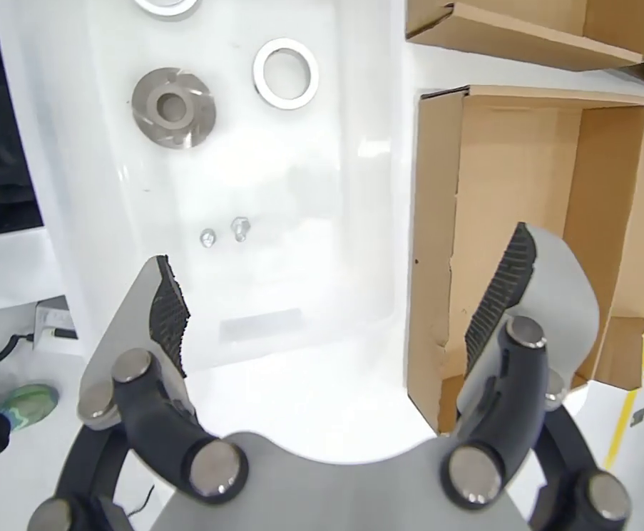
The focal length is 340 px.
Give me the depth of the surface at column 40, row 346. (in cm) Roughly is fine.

Around 85 cm

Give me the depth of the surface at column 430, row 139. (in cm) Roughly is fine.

Around 28 cm

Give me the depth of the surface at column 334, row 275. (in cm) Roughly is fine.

Around 33 cm

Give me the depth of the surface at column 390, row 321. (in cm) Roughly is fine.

Around 37 cm

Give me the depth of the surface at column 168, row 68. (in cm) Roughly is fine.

Around 24 cm

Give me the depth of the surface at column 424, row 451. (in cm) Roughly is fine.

Around 6 cm

